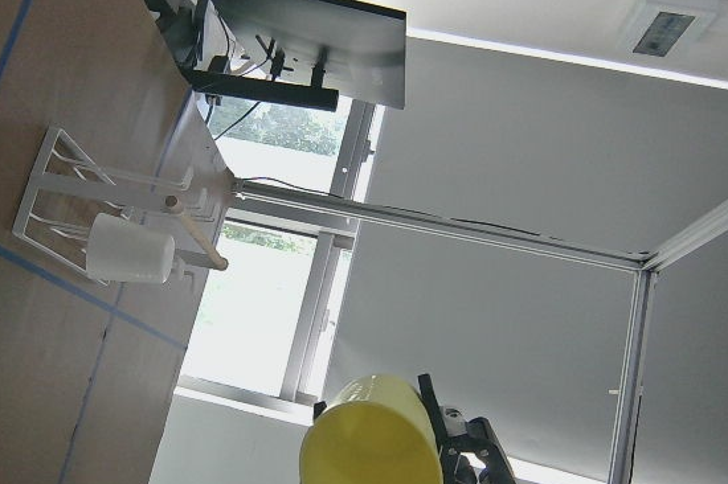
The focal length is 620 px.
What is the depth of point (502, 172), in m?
2.665
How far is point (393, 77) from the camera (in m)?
1.125
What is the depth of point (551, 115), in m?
2.677
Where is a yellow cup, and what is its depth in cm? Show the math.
Location: (371, 480)
Opposite edges: (301, 478), (435, 449)
Size in the image = √((435 − 301)² + (478 − 449)²) = 137 px
Physical size ≈ 8.7 cm
Depth = focal length × physical size ÷ size in the image = 620 × 8.7 ÷ 137 = 39.4 cm
